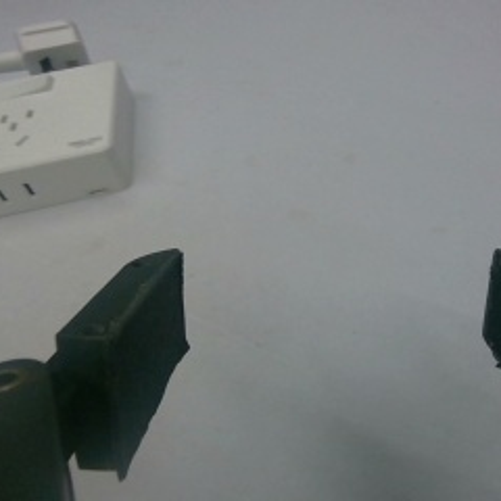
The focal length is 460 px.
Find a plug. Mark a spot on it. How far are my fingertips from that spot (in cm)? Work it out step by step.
Where the fingertips would meet: pixel (329, 276), depth ~ 11.2 cm
Plug: pixel (49, 40), depth ~ 26.2 cm
Ahead = object depth - fingertip depth = 26.2 - 11.2 = 15.0 cm
Right of the fingertips ~ -15.1 cm
Down from the fingertips ~ -12.8 cm
Straight-line distance = sqrt(ahead**2 + right**2 + down**2) = sqrt(15.0**2 + (-15.1)**2 + (-12.8)**2) = 24.8 cm
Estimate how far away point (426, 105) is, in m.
0.24
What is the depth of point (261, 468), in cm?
13.0
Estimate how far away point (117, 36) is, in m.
0.35
